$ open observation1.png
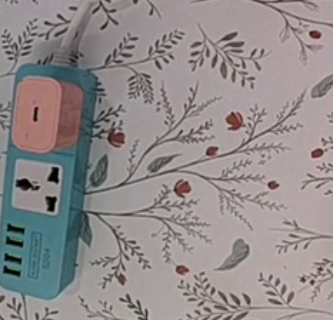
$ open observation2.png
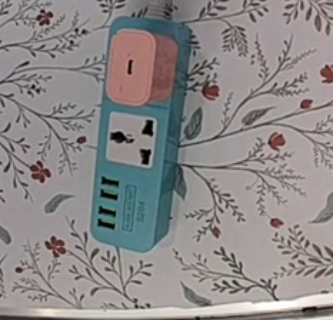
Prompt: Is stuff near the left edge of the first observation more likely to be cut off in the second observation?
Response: no

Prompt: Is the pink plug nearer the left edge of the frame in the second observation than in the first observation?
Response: no

